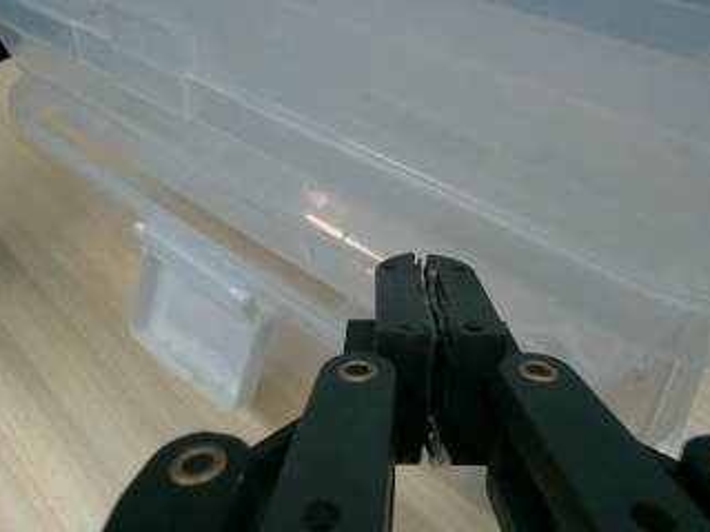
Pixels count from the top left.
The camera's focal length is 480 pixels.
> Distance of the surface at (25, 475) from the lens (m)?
0.237
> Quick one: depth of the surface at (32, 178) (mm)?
366
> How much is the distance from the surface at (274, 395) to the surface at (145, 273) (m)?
0.090
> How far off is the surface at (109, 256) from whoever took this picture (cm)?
31.5
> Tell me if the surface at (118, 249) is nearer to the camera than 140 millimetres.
Nope.
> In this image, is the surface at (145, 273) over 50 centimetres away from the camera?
Nope.
